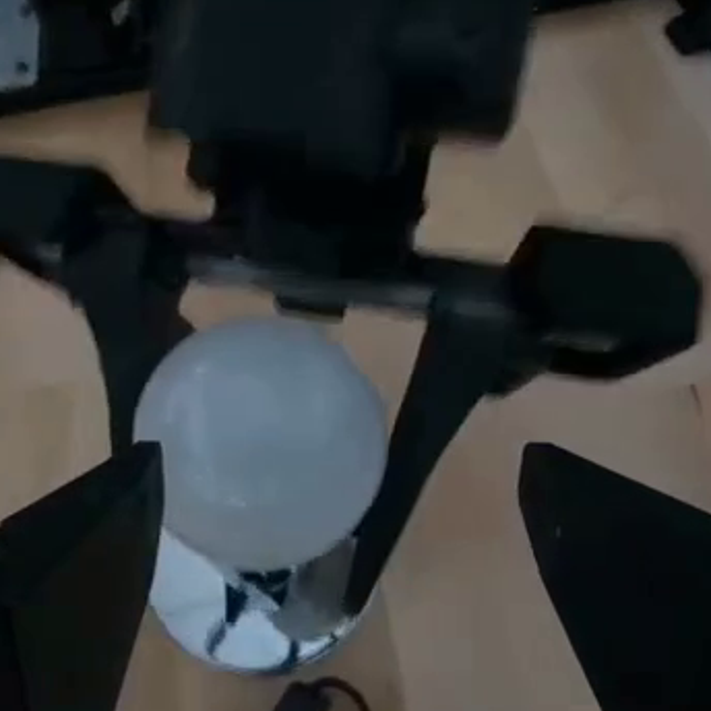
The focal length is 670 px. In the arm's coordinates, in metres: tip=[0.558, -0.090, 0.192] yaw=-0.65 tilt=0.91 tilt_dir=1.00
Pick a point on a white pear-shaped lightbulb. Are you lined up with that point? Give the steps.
White pear-shaped lightbulb: pixel (263, 457)
Spot straight below the gripper: (346, 535)
Gap right in the image ≈ -0.015 m
Gap up in the image ≈ 0.012 m
Image right, in the arm's axes = (cos(yaw), sin(yaw)) = (cos(-0.65), sin(-0.65)) = (0.796, -0.605)
Image up, in the arm's axes = (-sin(yaw), cos(yaw)) = (0.605, 0.796)
Move = gap right × image right + gap up × image up = -0.015 × (0.796, -0.605) + 0.012 × (0.605, 0.796) = (-0.005, 0.019) m
Goal = tip + move = (0.558, -0.090) + (-0.005, 0.019) = (0.553, -0.071) m
Distance to move = √((-0.005)² + 0.019²) = 0.01965 m
Lined up (within 0.02 m)? 0.01965 < 0.02, so yes
